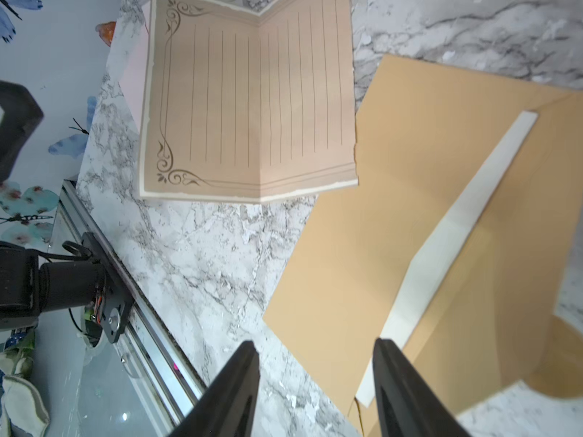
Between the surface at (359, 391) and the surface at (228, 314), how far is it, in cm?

13.6 cm

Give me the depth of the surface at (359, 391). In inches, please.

6.4 in

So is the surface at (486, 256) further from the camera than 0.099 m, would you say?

yep

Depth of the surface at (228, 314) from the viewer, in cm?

24.4 cm

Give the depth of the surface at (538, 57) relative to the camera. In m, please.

0.119 m

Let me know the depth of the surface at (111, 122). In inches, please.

17.9 in

